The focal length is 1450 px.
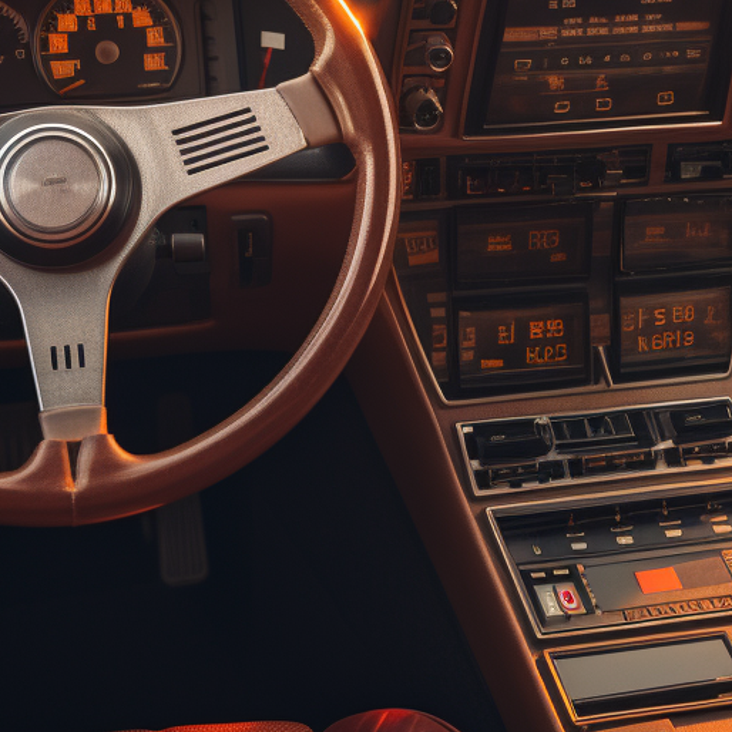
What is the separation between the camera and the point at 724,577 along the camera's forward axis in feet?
7.43

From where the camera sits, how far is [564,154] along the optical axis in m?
2.32

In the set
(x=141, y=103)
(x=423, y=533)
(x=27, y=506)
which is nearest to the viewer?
(x=27, y=506)

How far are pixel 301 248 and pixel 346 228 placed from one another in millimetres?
79

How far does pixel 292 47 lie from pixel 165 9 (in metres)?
0.19

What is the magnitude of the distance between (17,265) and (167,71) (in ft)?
1.78

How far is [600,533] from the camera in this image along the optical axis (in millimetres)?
2314

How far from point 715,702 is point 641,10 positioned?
3.39 feet

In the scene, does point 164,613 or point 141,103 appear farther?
point 164,613

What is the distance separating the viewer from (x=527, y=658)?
2124mm

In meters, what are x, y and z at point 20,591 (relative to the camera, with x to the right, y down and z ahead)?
(-0.64, 0.42, 2.79)

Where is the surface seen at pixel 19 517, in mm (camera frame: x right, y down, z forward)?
(-372, 161, 1601)

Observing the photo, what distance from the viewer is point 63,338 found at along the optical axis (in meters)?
1.70

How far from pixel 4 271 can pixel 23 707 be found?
120 centimetres

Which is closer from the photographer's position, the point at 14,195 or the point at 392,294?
the point at 14,195

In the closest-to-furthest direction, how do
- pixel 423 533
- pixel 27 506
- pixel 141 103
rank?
pixel 27 506
pixel 141 103
pixel 423 533

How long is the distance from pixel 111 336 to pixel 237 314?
23cm

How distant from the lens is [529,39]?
2.16 metres

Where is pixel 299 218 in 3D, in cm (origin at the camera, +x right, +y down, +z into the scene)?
(-10, -22, 216)

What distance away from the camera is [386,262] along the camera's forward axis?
5.60 feet

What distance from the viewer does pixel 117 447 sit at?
5.48 feet

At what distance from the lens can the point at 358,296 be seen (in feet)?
5.54

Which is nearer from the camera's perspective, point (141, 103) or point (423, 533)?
point (141, 103)
